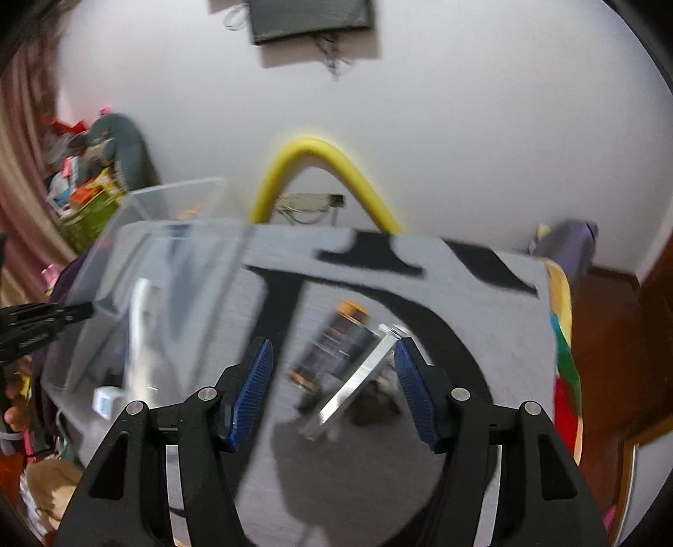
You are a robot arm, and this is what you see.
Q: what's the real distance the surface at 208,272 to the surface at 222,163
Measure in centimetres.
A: 101.7
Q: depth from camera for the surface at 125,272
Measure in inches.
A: 10.7
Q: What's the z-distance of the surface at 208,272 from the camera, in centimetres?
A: 25.6
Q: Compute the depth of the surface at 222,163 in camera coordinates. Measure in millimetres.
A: 1043
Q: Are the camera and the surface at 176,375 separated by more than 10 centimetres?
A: yes
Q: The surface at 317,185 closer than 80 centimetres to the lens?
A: no
